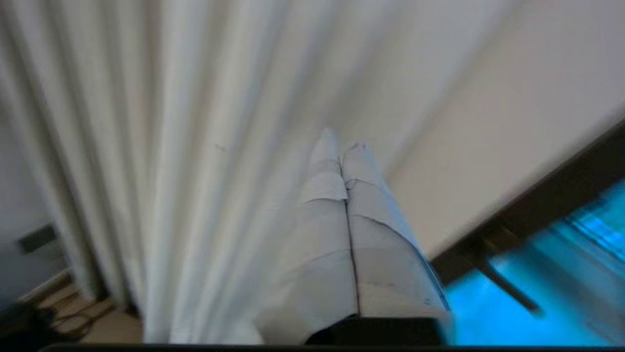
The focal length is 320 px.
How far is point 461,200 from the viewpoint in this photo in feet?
1.702

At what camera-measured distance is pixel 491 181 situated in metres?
0.479

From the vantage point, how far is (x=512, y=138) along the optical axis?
0.434 m

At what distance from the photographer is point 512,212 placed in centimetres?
49.5

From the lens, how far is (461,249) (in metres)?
0.579
